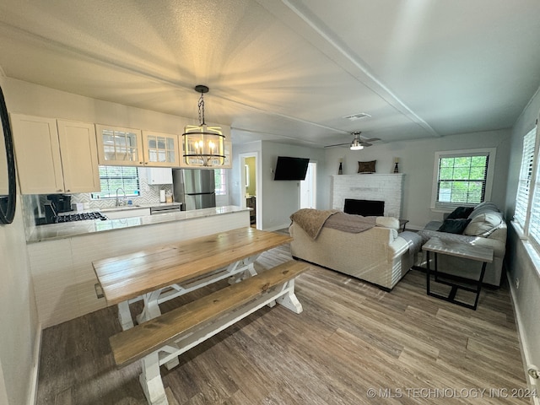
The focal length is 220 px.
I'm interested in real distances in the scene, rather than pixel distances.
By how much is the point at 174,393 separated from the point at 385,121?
14.4 feet

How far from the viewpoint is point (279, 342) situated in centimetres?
194

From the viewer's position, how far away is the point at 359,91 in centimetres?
238

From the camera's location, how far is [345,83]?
2182 mm

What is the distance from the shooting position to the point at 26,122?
6.78ft

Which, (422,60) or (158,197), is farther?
(158,197)

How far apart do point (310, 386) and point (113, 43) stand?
9.14ft

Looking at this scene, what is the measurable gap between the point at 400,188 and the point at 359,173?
3.75 feet

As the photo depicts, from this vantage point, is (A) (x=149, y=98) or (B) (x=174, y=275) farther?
(A) (x=149, y=98)

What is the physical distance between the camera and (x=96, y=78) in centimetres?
202

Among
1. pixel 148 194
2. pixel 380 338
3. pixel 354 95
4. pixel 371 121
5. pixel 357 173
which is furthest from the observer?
pixel 357 173

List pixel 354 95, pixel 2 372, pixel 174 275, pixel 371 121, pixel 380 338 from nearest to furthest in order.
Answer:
1. pixel 2 372
2. pixel 174 275
3. pixel 380 338
4. pixel 354 95
5. pixel 371 121

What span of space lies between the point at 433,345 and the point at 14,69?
14.2 ft

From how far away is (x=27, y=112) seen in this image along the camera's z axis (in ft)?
7.06

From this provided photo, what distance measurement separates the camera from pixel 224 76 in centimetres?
199

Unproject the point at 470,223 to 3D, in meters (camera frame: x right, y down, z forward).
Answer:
(2.88, 0.30, 3.09)

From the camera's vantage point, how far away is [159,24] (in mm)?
1319

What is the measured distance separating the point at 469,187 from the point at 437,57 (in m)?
4.60

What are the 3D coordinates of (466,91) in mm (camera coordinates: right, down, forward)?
(2187, -1237, 2398)

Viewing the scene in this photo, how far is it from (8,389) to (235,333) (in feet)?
4.65

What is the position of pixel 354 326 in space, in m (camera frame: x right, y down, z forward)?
(0.83, 1.23, 2.12)

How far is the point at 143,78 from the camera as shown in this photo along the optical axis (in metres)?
2.04

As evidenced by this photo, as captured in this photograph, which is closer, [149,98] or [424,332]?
[424,332]
